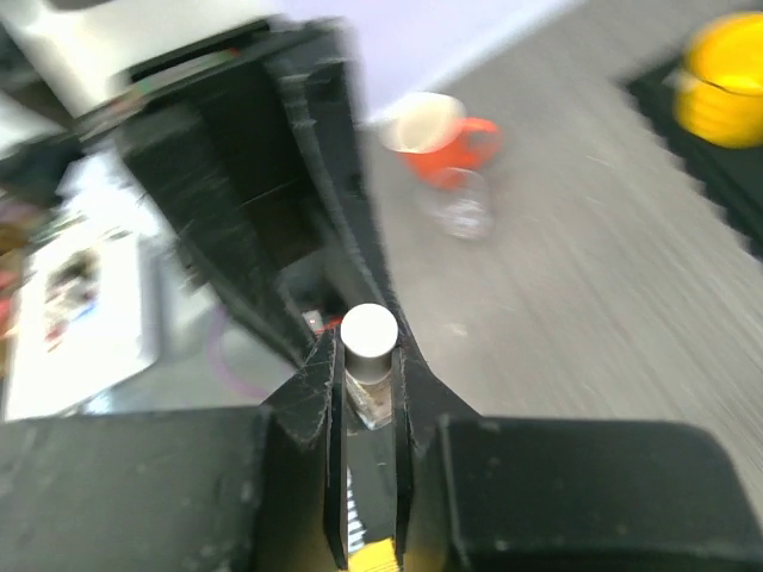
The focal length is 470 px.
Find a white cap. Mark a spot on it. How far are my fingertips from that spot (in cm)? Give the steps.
Where the fingertips would meet: pixel (374, 342), depth ~ 14.9 cm
White cap: pixel (370, 324), depth ~ 12.6 cm
Ahead = object depth - fingertip depth = 12.6 - 14.9 = -2.3 cm
Right of the fingertips ~ -0.1 cm
Down from the fingertips ~ -0.7 cm
Straight-line distance = sqrt(ahead**2 + right**2 + down**2) = sqrt((-2.3)**2 + (-0.1)**2 + (-0.7)**2) = 2.4 cm
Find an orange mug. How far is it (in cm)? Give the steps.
Location: (430, 131)
Opposite edges: (395, 110), (481, 166)
Size in the image = sqrt((481 - 395)**2 + (166 - 110)**2) = 103 px
Physical size ~ 12.5 cm
Distance from the camera = focal length * physical size / size in the image = 470 * 12.5 / 103 = 57.0 cm
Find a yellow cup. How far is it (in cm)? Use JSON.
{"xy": [719, 89], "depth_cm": 42.4}
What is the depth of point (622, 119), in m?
0.55
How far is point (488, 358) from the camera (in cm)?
51.0
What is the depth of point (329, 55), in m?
0.13
